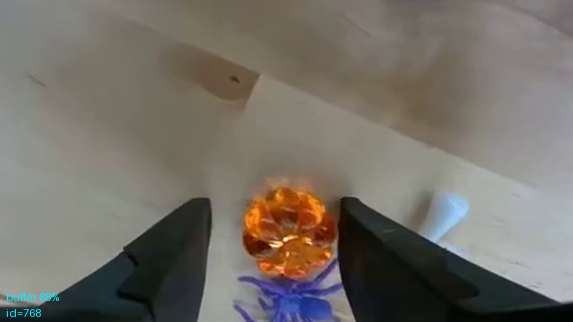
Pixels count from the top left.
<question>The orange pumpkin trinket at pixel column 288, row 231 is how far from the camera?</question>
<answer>Close to 4.3 in.</answer>
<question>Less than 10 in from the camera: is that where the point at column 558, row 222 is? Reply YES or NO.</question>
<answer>YES</answer>
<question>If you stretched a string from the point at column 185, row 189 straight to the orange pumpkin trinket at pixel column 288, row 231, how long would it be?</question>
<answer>~1.1 in</answer>
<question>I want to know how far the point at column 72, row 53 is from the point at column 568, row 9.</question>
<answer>About 4.5 in, straight-line.</answer>
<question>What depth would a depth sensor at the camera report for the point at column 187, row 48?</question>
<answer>About 3.7 in.</answer>
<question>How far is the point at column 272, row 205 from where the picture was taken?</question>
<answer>Approximately 4.3 in.</answer>
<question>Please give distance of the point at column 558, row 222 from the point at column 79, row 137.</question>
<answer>Just about 5.1 in.</answer>
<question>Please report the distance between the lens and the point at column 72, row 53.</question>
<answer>Approximately 3.6 in.</answer>
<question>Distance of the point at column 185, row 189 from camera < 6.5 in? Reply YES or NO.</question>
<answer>YES</answer>
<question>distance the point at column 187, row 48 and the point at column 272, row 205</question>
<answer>They're about 1.8 in apart.</answer>
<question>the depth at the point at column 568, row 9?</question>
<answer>Close to 4.0 in.</answer>
